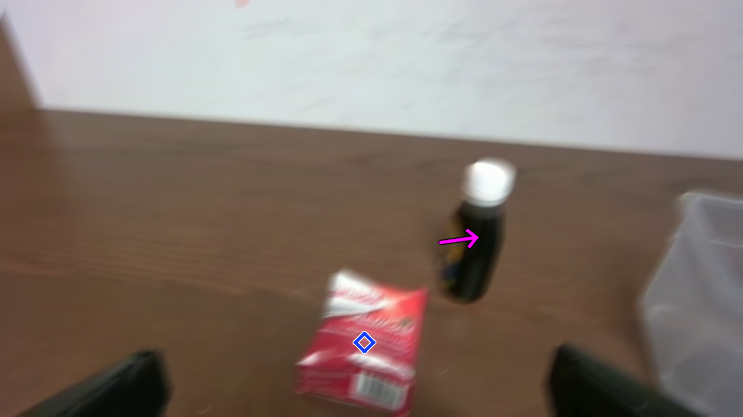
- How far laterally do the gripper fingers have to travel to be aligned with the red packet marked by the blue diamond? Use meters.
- 0.011m to the right
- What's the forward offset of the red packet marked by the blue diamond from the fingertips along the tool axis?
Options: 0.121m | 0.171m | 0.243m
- 0.121m
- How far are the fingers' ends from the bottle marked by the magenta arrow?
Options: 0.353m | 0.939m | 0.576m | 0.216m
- 0.216m
